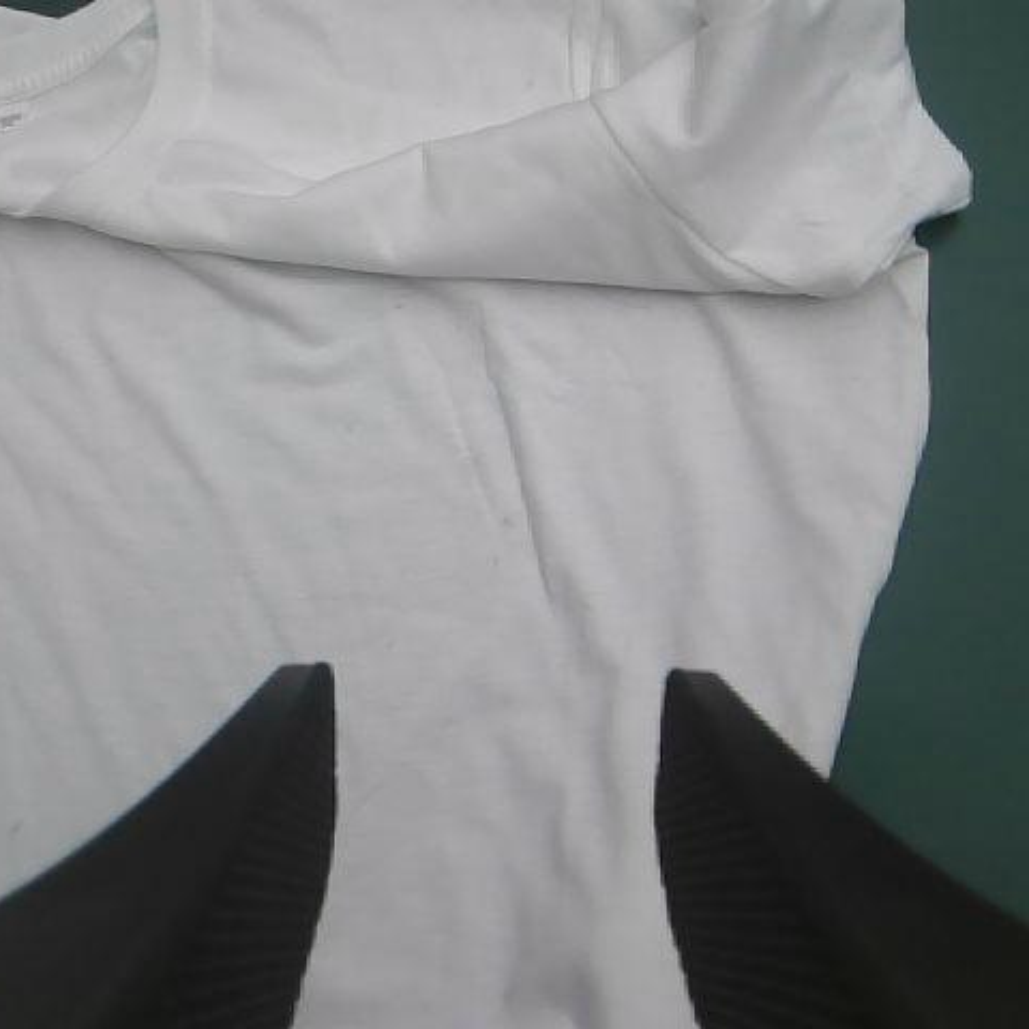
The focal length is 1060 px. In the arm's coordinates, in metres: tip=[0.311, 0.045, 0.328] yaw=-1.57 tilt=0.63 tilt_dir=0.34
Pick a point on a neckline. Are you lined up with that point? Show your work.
Neckline: at (61, 86)
Spot straight below the gripper: (654, 721)
Offset right in the image ≈ -0.250 m
Offset up in the image ≈ 0.263 m
Image right, in the arm's axes = (cos(yaw), sin(yaw)) = (cos(-1.57), sin(-1.57)) = (0.001, -1.000)
Image up, in the arm's axes = (-sin(yaw), cos(yaw)) = (1.000, 0.001)
Move = offset right · image right + offset up · image up = -0.250 · (0.001, -1.000) + 0.263 · (1.000, 0.001) = (0.263, 0.250) m
Goal = tip + move = (0.311, 0.045) + (0.263, 0.250) = (0.574, 0.295) m
Length of the move = √(0.263² + 0.250²) = 0.363 m
Lined up (within 0.02 m)? 0.363 ≥ 0.02, so no
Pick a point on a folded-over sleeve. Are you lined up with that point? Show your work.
Folded-over sleeve: at (787, 194)
Spot straight below the gripper: (654, 721)
Offset right in the image ≈ 0.050 m
Offset up in the image ≈ 0.182 m
Image right, in the arm's axes = (cos(yaw), sin(yaw)) = (cos(-1.57), sin(-1.57)) = (0.001, -1.000)
Image up, in the arm's axes = (-sin(yaw), cos(yaw)) = (1.000, 0.001)
Move = offset right · image right + offset up · image up = 0.050 · (0.001, -1.000) + 0.182 · (1.000, 0.001) = (0.182, -0.050) m
Goal = tip + move = (0.311, 0.045) + (0.182, -0.050) = (0.493, -0.005) m
Length of the move = √(0.182² + (-0.050)²) = 0.189 m
Lined up (within 0.02 m)? 0.189 ≥ 0.02, so no
